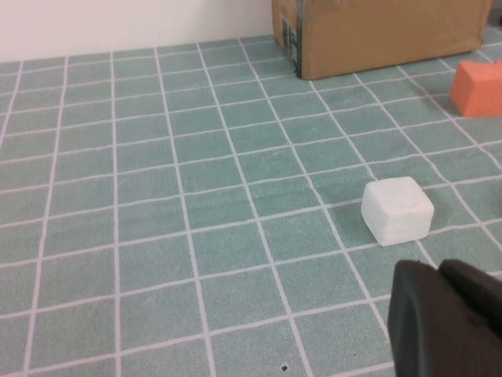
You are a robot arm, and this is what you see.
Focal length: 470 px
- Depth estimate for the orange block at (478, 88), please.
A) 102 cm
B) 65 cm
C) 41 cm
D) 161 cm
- C
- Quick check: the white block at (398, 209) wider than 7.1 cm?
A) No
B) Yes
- A
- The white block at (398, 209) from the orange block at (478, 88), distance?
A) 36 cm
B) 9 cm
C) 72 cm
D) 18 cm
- D
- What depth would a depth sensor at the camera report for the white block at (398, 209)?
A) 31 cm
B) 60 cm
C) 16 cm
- A
